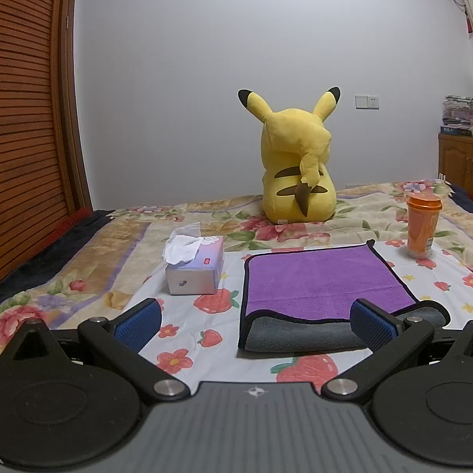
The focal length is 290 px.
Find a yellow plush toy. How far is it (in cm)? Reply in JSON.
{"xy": [295, 137], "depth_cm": 81.0}
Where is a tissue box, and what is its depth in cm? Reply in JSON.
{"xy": [196, 276], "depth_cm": 51.6}
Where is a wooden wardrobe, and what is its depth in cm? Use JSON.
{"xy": [13, 176], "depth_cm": 57.7}
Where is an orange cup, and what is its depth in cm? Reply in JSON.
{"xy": [424, 207], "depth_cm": 54.6}
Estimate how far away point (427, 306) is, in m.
0.379
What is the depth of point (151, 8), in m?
1.437
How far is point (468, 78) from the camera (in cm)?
160.9
